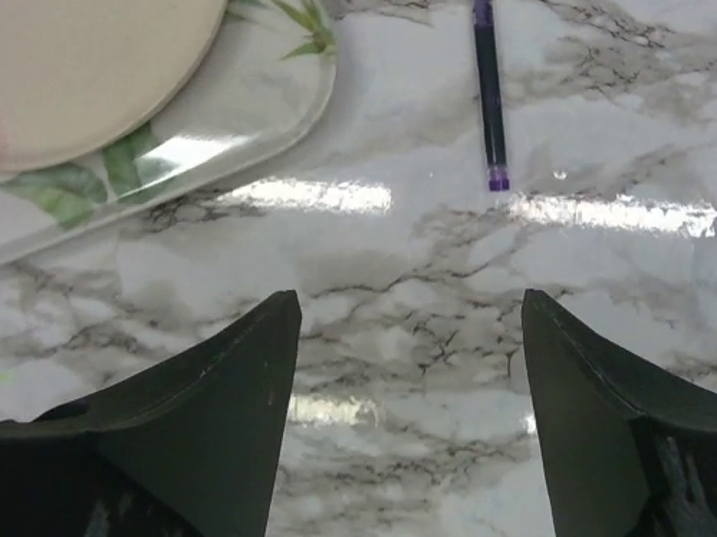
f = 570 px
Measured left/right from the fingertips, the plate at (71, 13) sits 16.0 cm to the left.
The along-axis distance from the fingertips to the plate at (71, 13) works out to 16.2 cm.
